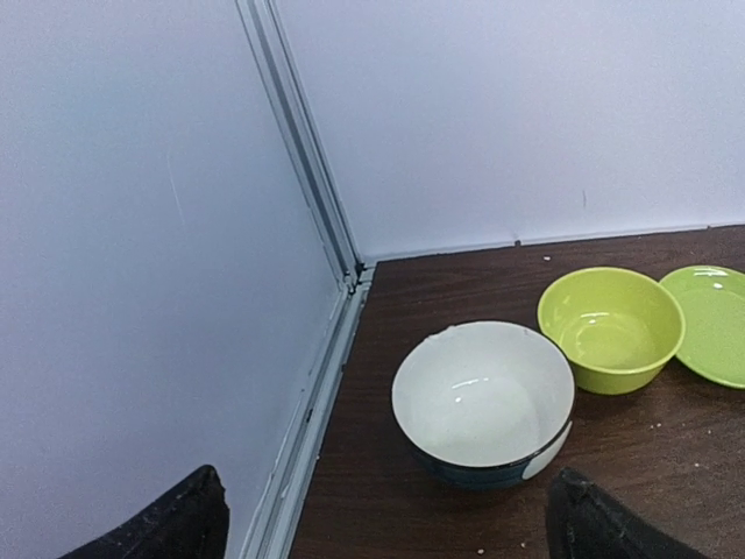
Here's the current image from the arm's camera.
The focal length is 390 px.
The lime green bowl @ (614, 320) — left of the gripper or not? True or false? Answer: false
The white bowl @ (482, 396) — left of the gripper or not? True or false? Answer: false
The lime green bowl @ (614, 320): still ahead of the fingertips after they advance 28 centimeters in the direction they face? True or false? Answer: false
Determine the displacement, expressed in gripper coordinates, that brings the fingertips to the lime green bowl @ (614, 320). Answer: right: 18.9 centimeters, then down: 5.4 centimeters, then forward: 19.0 centimeters
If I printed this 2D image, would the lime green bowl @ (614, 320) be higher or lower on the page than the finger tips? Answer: higher
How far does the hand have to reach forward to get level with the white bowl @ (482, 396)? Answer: 14.8 centimeters
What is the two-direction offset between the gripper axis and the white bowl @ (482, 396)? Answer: right: 6.8 centimeters, then down: 9.0 centimeters
